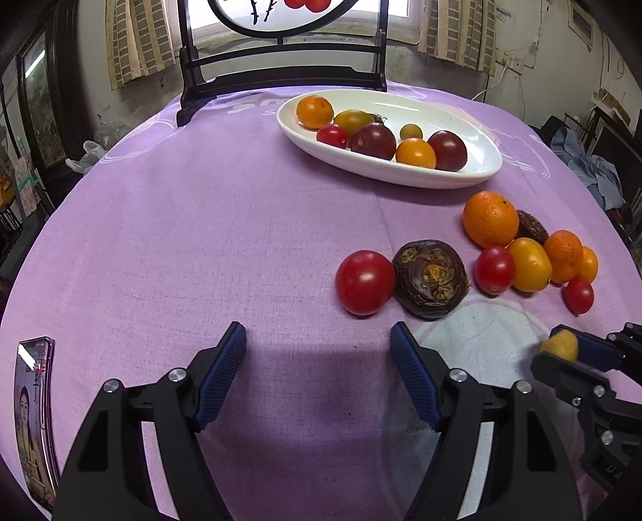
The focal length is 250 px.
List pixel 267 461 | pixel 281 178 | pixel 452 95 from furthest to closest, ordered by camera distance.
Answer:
1. pixel 452 95
2. pixel 281 178
3. pixel 267 461

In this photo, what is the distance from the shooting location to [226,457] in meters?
0.082

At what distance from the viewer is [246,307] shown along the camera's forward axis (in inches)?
5.09

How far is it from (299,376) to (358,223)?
107mm

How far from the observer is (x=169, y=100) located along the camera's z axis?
80.7cm

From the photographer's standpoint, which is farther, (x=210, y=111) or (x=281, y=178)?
(x=210, y=111)

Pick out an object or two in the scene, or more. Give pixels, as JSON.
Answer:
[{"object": "phone", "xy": [34, 421]}]

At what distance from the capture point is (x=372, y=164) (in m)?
0.160

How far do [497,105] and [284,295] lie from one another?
132.7cm

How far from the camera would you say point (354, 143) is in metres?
0.185

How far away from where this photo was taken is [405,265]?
4.89 inches

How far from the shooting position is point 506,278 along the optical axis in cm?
11.8

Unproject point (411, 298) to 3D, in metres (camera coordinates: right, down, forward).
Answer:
(0.049, 0.018, 0.119)

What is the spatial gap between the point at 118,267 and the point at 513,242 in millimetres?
287

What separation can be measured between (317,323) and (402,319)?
0.150 feet

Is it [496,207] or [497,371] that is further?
[496,207]

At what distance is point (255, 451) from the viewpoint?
85 mm

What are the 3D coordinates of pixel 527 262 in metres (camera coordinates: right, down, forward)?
(0.136, -0.001, 0.116)
